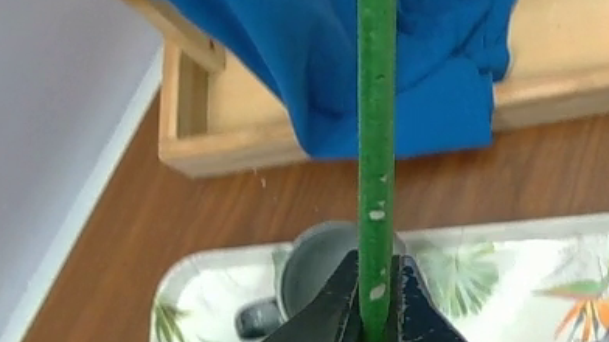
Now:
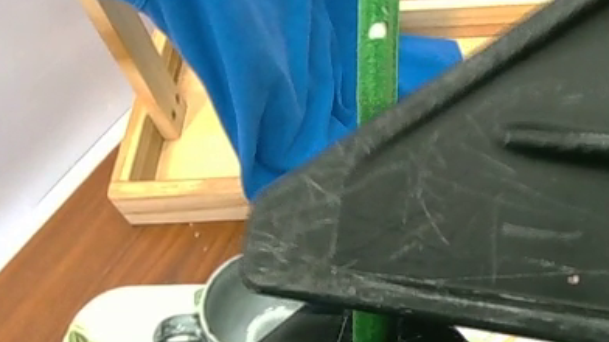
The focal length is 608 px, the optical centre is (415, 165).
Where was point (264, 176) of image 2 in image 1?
[323, 122]
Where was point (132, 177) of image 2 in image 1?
[181, 132]
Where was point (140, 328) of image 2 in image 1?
[224, 294]
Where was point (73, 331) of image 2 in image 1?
[159, 304]
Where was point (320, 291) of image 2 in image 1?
moved
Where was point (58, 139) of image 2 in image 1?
[97, 88]
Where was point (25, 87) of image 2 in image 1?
[44, 43]
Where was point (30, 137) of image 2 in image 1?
[67, 94]
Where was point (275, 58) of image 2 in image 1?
out of view
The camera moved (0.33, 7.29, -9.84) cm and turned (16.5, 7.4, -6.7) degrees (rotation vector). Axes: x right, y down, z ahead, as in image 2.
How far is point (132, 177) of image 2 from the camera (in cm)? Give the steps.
Match in image 1: (181, 132)
Lens distortion: small
Without the rotation = (181, 132) rotated by (-16.5, -7.4, 6.7) degrees = (75, 278)
Disparity in y = 278 - 177 = 101 px
Pixels from centre = 278 - 165 = 113 px
Depth = (focal length * move down - pixels from centre * move ahead) / disparity = (608 * 7.29 - 113 * (-9.84)) / 101 = (4432.32 - (-1111.92)) / 101 = 5544.24 / 101 = 54.9 cm
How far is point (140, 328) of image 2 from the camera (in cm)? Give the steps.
Match in image 1: (224, 294)
Lens distortion: small
Without the rotation = (224, 294) rotated by (-16.5, -7.4, 6.7) degrees = (78, 475)
Disparity in y = 475 - 328 = 147 px
Pixels from centre = 475 - 165 = 310 px
Depth = (focal length * move down - pixels from centre * move ahead) / disparity = (608 * 7.29 - 310 * (-9.84)) / 147 = (4432.32 - (-3050.4)) / 147 = 7482.72 / 147 = 50.9 cm
